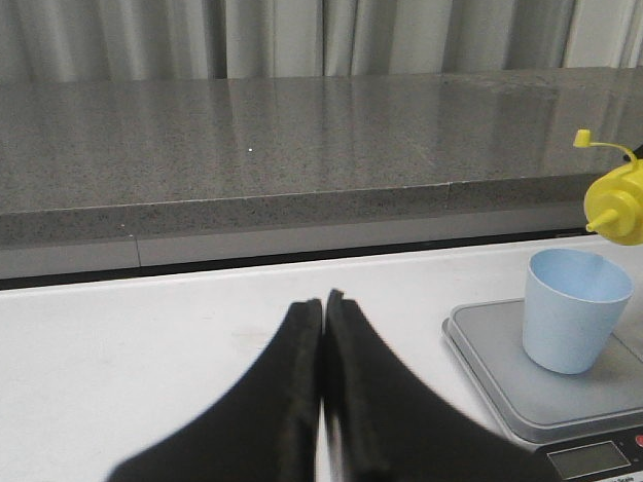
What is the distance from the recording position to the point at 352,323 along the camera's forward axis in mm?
108

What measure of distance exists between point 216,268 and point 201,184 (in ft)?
0.339

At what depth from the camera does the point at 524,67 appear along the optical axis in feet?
4.032

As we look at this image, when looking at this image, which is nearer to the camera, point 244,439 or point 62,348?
point 244,439

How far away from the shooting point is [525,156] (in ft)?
2.233

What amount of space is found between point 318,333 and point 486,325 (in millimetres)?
395

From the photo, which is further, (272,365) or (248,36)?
(248,36)

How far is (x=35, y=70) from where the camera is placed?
1.047m

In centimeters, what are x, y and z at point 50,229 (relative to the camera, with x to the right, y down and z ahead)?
(-29.0, -1.2, 54.6)

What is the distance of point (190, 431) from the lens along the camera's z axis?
6.7cm

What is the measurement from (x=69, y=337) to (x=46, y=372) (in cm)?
4.7

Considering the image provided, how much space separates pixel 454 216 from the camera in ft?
2.109

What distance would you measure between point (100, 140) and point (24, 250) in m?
0.232

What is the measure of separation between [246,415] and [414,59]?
47.90 inches

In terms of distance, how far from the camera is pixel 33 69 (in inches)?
41.18

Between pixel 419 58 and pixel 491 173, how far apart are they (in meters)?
0.644

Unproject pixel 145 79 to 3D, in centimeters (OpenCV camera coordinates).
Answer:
(-37.7, -34.6, 107.3)

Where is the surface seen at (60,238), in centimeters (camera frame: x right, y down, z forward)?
(-28.3, -0.3, 55.3)

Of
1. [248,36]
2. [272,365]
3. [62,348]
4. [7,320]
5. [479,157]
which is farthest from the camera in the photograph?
[248,36]

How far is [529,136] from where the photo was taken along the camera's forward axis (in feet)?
2.476

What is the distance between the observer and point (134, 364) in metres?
0.476

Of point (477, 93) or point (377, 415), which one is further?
point (477, 93)

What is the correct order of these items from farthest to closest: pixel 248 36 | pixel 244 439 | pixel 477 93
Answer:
pixel 248 36, pixel 477 93, pixel 244 439
